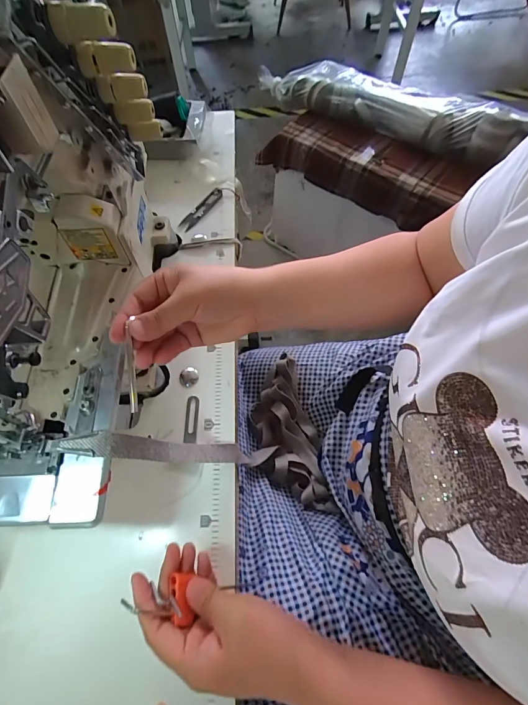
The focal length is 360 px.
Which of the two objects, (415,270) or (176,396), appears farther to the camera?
(176,396)

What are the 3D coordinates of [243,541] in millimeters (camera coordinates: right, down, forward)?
(-27, 241, 471)

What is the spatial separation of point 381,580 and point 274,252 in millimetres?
1197

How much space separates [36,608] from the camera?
34.1cm

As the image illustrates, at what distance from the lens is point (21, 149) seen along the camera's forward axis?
0.704 ft

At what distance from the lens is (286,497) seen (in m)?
0.56

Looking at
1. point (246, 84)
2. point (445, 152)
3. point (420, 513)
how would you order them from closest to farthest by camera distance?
point (420, 513), point (445, 152), point (246, 84)

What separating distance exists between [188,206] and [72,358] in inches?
13.99

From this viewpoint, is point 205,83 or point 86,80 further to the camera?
point 205,83

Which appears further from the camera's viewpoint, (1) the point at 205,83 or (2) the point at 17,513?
(1) the point at 205,83

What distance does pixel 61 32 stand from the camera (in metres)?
0.24

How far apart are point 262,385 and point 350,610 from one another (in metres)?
0.35

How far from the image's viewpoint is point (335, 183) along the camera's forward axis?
43.14 inches

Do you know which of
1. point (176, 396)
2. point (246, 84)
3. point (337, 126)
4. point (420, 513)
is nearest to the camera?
point (420, 513)

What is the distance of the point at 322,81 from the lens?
1079 millimetres

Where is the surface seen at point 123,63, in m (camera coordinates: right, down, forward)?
(-0.110, -0.226, 0.264)

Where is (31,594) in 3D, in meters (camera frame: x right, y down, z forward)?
(-0.219, 0.226, 0.343)

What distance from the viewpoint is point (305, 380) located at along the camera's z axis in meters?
0.63

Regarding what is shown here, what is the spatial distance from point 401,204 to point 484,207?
0.86 m

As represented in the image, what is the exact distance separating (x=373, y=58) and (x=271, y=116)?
3.117 ft

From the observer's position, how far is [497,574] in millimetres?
211

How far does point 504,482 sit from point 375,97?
1221mm

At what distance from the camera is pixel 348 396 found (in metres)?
0.55
